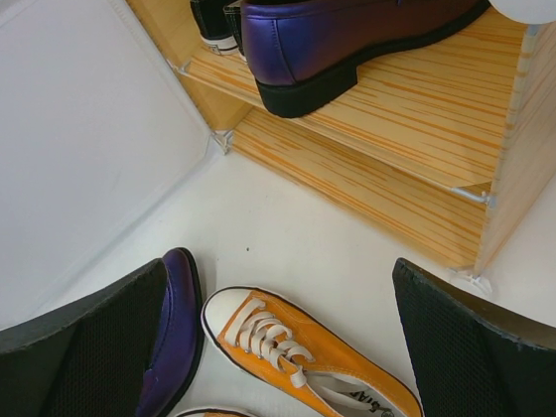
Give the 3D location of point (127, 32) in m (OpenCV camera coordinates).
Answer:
(-0.166, -0.195, 0.429)

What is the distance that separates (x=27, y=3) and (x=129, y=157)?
0.20 metres

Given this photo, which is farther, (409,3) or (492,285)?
(492,285)

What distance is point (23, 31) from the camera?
370mm

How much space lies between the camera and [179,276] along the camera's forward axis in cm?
46.3

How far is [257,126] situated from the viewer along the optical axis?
1.959 ft

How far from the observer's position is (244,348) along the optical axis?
0.38 metres

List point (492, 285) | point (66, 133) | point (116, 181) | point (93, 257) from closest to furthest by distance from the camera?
point (492, 285) < point (66, 133) < point (116, 181) < point (93, 257)

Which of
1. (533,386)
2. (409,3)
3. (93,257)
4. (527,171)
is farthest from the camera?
(93,257)

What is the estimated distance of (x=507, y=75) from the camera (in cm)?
32.1

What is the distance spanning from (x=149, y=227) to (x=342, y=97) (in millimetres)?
356

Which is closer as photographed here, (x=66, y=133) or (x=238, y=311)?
(x=238, y=311)

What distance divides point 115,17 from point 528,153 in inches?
16.19

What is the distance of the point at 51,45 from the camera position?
1.281ft

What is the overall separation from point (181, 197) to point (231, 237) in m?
0.13

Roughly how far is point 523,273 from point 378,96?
22.5cm

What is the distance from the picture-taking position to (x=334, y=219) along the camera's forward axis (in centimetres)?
48.1

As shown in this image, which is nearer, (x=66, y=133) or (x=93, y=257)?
(x=66, y=133)

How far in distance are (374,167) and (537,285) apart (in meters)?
0.21

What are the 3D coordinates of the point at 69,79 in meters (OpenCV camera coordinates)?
(-0.225, -0.138, 0.418)

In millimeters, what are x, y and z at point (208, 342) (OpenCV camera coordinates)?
(-80, 156, 450)

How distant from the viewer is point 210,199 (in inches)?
22.44

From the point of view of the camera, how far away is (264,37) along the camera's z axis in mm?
322
